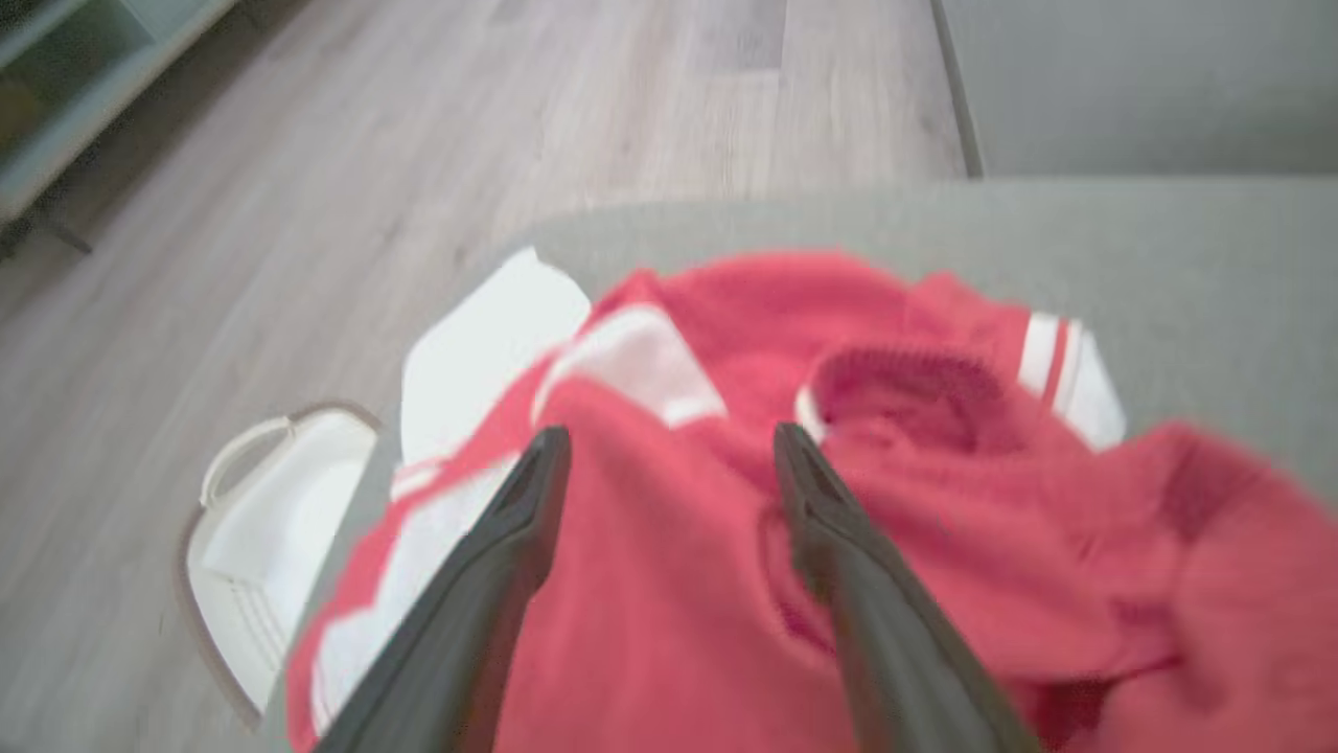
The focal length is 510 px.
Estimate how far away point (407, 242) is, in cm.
89.3
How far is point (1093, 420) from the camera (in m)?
0.171
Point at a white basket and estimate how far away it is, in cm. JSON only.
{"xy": [262, 526], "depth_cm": 52.9}
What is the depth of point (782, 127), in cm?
86.2
